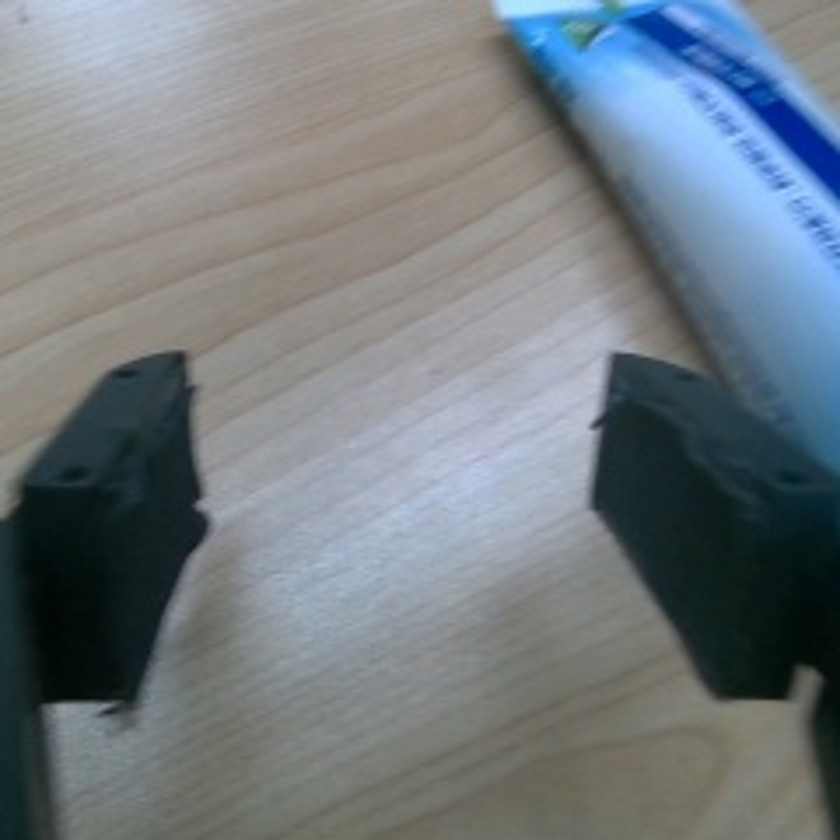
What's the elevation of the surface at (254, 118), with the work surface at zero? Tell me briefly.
Its height is 0.0 cm.
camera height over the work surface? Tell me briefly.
It's 12.6 cm up.
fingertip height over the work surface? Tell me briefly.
The drop is 2.5 cm.
